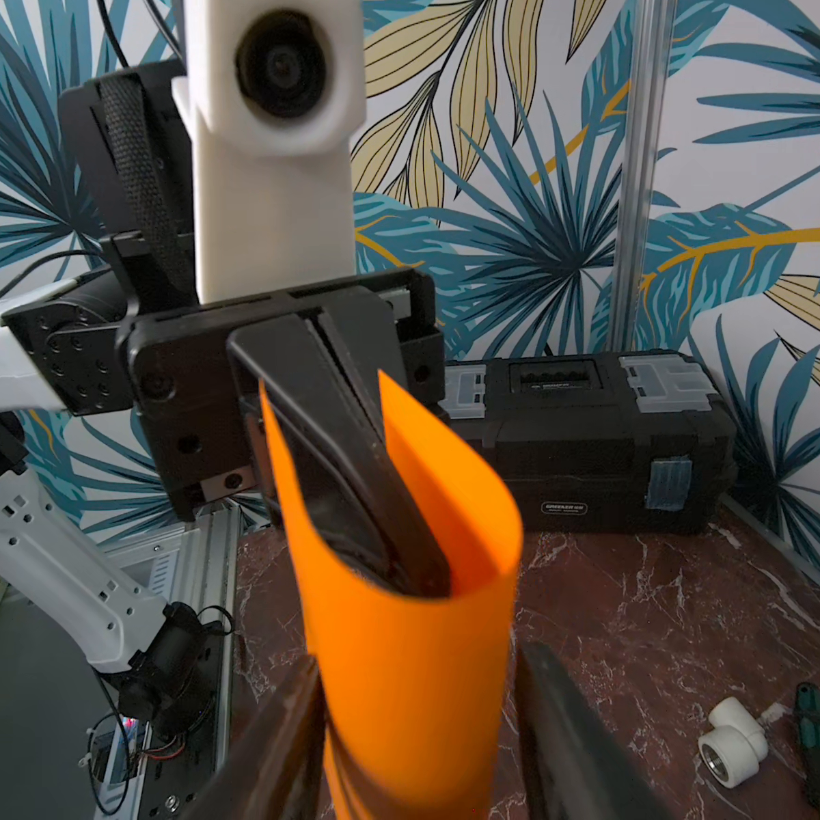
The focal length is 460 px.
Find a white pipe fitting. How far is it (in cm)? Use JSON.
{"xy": [731, 747], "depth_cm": 41.8}
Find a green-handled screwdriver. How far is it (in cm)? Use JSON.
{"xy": [808, 707], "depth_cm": 43.8}
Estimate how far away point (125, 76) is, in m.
0.16
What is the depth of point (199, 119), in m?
0.11
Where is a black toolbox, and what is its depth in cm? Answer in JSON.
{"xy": [603, 434], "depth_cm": 56.8}
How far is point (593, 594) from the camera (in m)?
0.59
